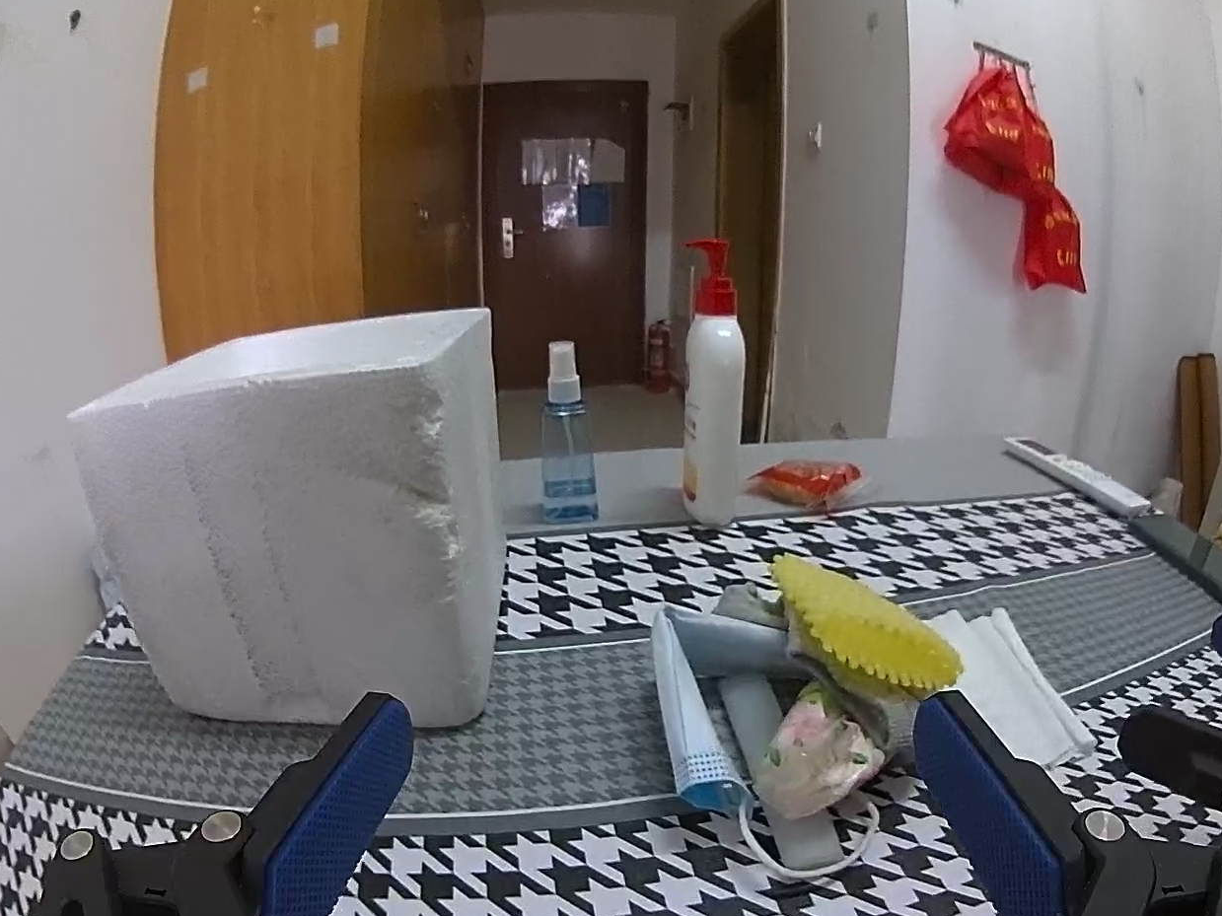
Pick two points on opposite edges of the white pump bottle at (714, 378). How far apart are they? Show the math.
Physical span ≈ 20.1 cm
Opposite edges: (710, 526), (719, 239)
Span in pixels = √((719 - 710)² + (526 - 239)²) = 287 px
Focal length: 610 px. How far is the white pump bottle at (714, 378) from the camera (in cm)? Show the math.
Distance = focal length · physical span / span in pixels = 610 · 20.1 / 287 = 42.7 cm
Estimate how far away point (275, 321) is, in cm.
117.8
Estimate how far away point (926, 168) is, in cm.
118.9
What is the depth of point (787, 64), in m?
1.69
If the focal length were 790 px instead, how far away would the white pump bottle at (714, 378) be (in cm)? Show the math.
Distance = focal length · physical span / span in pixels = 790 · 20.1 / 287 = 55.3 cm
